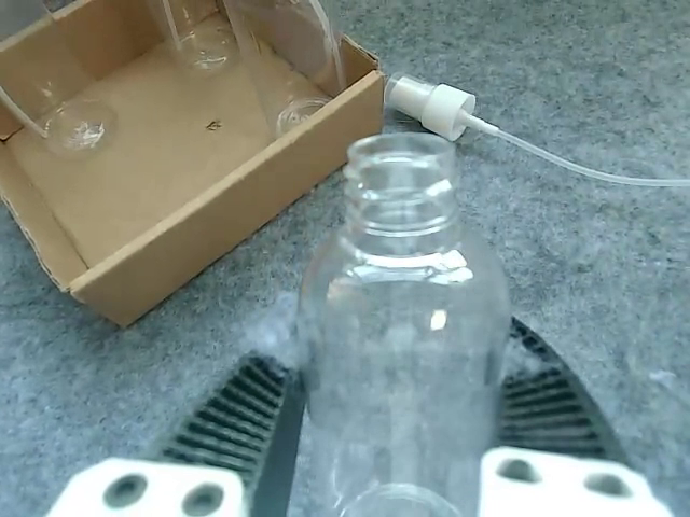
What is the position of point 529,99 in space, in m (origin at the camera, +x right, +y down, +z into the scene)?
(0.093, -0.080, 0.246)

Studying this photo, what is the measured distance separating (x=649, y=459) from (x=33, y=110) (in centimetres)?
31.7

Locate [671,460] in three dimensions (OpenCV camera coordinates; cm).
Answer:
(11.2, 7.0, 16.6)

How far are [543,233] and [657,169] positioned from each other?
0.206 feet

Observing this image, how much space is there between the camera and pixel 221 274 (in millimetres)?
217

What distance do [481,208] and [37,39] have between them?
229mm

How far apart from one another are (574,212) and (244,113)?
17.0 cm

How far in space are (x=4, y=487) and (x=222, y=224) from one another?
0.424 ft

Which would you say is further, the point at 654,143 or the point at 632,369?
the point at 654,143

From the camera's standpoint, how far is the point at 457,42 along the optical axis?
0.885 feet

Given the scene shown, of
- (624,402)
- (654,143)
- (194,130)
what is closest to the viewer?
(624,402)

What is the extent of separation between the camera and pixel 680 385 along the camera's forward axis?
0.582ft

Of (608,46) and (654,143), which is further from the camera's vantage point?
(608,46)

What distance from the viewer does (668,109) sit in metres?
0.235

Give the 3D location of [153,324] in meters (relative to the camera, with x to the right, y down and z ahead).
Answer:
(-0.081, 0.029, 0.208)

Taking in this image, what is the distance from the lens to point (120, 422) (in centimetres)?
19.0

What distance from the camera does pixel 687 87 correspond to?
0.240 meters

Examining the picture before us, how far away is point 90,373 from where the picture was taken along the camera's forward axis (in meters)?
0.201

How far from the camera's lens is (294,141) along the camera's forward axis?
196mm

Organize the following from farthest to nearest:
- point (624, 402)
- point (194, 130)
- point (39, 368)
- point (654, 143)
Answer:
point (194, 130)
point (654, 143)
point (39, 368)
point (624, 402)

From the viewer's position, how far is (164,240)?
0.183 metres

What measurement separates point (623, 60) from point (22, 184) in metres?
0.306

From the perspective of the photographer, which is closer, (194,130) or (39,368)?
(39,368)
